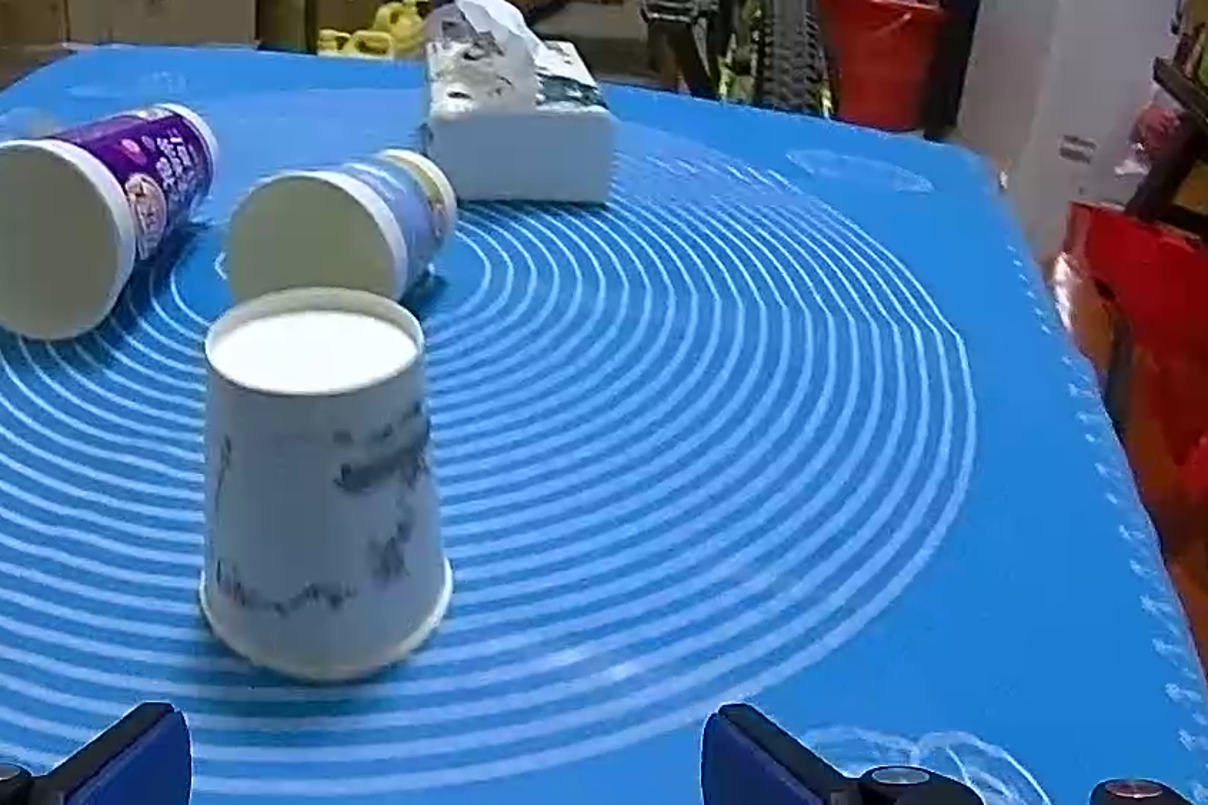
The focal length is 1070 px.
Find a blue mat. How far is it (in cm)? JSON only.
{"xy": [753, 476], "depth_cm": 33.8}
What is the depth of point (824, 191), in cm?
55.1
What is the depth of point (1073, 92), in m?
1.286
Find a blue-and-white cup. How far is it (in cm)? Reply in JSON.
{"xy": [341, 233], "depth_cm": 35.8}
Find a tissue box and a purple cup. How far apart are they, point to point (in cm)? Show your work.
Tissue box: pixel (517, 119), depth ≈ 48.3 cm
Purple cup: pixel (82, 219), depth ≈ 36.2 cm
Difference in the image plane ≈ 18.0 cm
Depth difference = 48.3 - 36.2 = 12.1 cm
Total distance = √(difference in the image plane² + depth difference²) = √(18.0² + 12.1²) = 21.7 cm
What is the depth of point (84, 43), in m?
1.123
